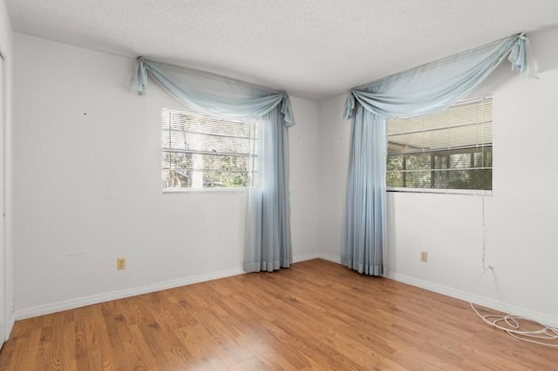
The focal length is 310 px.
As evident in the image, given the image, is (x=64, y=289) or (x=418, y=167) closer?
(x=64, y=289)

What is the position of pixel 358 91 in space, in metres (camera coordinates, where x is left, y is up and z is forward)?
(-1.02, 1.22, 3.99)

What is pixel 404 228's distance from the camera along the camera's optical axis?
11.8 feet

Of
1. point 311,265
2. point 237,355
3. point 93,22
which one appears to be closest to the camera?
point 237,355

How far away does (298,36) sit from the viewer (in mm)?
2669

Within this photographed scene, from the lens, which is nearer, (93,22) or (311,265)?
(93,22)

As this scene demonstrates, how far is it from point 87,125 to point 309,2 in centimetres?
225

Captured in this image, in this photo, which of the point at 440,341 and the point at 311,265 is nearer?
the point at 440,341

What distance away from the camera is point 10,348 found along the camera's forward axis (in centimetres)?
219

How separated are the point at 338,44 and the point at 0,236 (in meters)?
2.99

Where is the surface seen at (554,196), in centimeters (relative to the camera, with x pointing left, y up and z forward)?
(-223, -9, 247)

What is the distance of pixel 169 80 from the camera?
330 cm

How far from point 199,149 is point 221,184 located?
50cm

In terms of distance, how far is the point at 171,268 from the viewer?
341 centimetres

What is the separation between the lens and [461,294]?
9.96 feet

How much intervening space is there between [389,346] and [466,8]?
2.47m

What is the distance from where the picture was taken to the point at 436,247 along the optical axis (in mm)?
3273

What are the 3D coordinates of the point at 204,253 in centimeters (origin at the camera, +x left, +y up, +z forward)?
(86, -79, 364)

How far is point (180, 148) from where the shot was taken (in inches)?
139

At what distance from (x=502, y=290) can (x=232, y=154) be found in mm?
3132

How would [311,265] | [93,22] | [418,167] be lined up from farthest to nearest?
[311,265] > [418,167] > [93,22]

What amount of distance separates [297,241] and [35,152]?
317 centimetres

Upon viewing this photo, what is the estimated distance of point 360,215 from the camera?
156 inches
